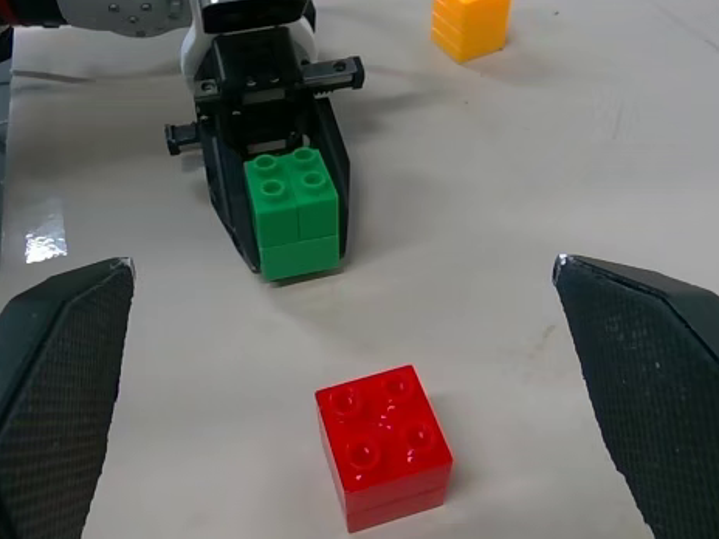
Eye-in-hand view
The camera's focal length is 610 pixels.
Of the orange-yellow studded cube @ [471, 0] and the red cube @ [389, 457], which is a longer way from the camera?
The orange-yellow studded cube

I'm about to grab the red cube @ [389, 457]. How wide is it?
~3.2cm

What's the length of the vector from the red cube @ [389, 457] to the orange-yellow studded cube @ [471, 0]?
~23.7cm

